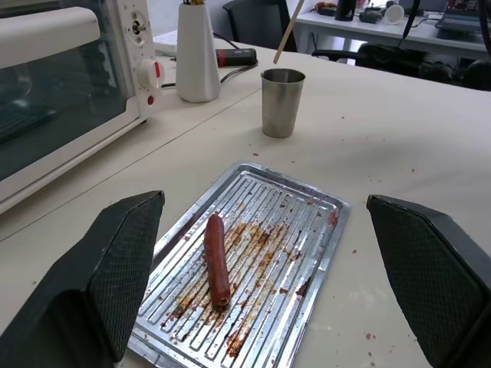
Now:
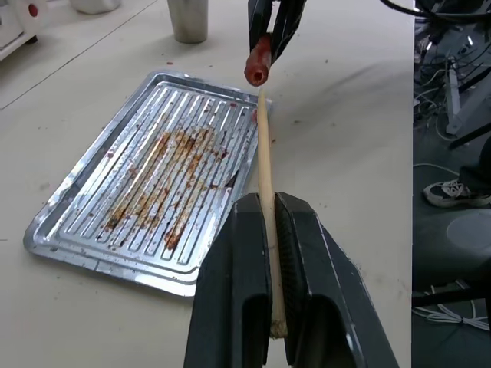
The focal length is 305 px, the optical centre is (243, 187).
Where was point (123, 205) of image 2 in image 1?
[192, 293]
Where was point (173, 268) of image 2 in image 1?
out of view
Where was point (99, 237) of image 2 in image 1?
[163, 325]
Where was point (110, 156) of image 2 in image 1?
[186, 239]
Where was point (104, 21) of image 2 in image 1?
[202, 110]
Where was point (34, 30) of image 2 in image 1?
[147, 115]
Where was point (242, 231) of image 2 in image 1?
on the gripper
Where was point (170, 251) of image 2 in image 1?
[231, 358]
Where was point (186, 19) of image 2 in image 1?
[274, 117]
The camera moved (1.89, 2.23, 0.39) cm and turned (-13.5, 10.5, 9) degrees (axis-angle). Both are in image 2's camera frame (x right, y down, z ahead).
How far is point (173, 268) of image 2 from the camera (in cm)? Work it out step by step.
Match in image 1: out of view, so can't triangulate
Estimated depth ≈ 20.5 cm
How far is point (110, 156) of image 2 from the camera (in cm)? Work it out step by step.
Match in image 1: (186, 239)
Lens distortion: small
With the camera's turn undone = (186, 239) rotated by (13.5, -10.5, -9) degrees = (130, 181)
Parallax in y = 181 - 156 = 25 px
Pixels from centre = 181 - 187 = -6 px
Depth = (focal length * move down - pixels from centre * move ahead) / parallax = (305 * 2.23 - (-6) * 0.39) / 25 = (680.15 - (-2.34)) / 25 = 682.49 / 25 = 27.3 cm
